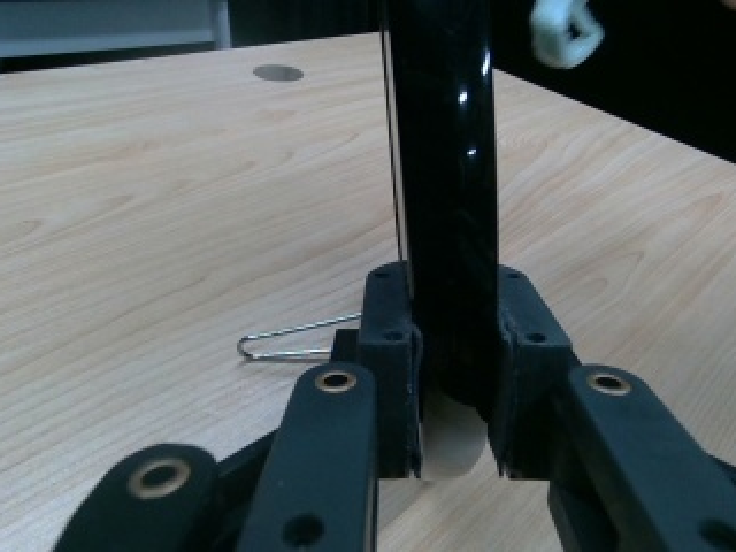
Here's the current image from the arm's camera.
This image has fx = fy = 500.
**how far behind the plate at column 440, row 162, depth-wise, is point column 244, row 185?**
10.2 inches

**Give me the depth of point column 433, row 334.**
3.2 inches

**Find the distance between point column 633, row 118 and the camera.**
24.1 inches

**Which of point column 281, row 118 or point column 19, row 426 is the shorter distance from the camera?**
point column 19, row 426

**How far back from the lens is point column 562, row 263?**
11.7 inches

